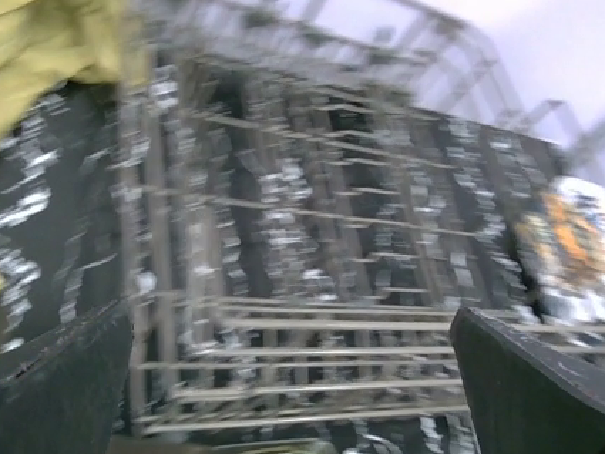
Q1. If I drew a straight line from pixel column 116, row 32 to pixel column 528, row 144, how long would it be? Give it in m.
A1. 0.702

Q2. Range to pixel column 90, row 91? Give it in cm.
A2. 59.5

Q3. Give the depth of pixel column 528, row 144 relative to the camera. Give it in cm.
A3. 97.0

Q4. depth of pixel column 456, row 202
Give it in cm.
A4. 79.0

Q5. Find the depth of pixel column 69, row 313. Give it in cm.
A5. 46.4

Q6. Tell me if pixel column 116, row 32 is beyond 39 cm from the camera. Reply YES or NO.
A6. YES.

